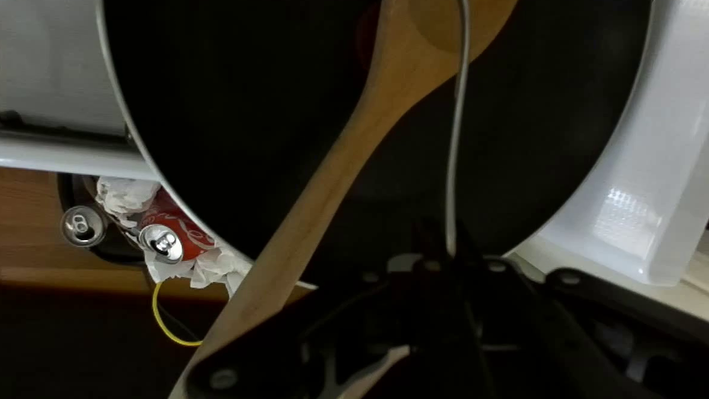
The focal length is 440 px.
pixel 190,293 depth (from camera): 137.6 cm
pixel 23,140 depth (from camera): 23.9 cm
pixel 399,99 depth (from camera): 21.2 cm
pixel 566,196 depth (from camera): 26.2 cm
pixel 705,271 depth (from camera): 32.3 cm
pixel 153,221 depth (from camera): 50.1 cm
